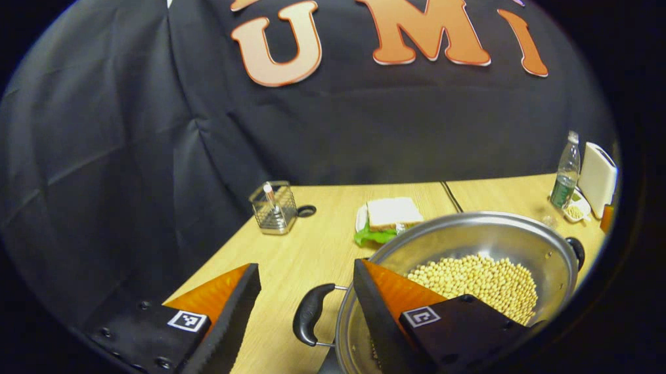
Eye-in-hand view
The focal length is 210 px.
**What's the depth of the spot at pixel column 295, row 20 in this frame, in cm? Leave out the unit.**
41.0

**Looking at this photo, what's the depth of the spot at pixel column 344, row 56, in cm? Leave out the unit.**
46.8

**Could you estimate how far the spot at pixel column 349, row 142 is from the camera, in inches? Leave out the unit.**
24.6

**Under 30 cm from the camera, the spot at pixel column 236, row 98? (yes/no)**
no

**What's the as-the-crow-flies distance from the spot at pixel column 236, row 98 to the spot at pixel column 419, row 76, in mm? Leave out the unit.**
598

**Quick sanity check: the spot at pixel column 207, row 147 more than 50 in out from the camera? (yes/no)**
no

